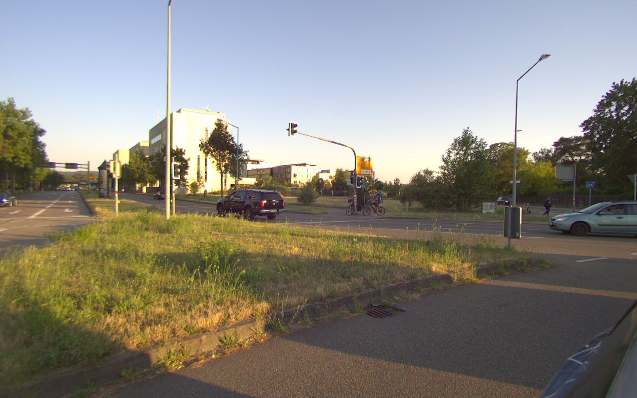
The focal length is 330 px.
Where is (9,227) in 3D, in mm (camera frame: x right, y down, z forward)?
(-12832, 1310, 13860)

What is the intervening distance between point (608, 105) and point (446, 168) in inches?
1636

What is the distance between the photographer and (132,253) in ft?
21.3

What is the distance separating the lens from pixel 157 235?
9.30 m

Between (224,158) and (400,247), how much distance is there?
38264mm

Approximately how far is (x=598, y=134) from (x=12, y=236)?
238 feet

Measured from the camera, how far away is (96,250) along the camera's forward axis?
271 inches

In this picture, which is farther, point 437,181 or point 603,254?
point 437,181

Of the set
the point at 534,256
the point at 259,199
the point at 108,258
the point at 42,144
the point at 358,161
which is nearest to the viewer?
the point at 108,258

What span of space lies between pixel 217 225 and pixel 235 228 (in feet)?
4.99

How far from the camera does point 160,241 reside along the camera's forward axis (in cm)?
818

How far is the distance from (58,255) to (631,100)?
6663 cm

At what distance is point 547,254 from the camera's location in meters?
8.51

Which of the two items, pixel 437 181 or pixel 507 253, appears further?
pixel 437 181

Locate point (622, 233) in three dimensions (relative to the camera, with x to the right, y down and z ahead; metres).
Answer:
(13.25, 1.60, 14.16)

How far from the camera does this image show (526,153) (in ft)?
241

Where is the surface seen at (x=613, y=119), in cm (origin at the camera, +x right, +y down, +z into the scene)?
(4517, -1100, 4965)

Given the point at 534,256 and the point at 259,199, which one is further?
the point at 259,199

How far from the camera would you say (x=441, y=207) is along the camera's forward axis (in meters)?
32.2

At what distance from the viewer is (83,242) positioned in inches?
311

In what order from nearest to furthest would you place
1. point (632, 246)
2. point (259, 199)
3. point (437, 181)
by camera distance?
point (632, 246) → point (259, 199) → point (437, 181)

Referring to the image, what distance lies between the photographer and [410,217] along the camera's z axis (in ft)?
75.6

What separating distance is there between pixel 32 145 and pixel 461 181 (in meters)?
56.9
